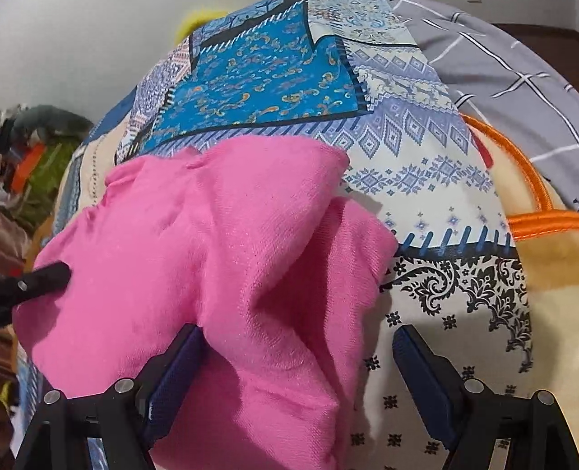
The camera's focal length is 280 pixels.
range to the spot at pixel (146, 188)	15.7 cm
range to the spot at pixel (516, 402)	4.9 cm
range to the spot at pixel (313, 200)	10.3 cm
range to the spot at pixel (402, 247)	12.4 cm
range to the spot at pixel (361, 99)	18.9 cm
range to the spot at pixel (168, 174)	15.2 cm
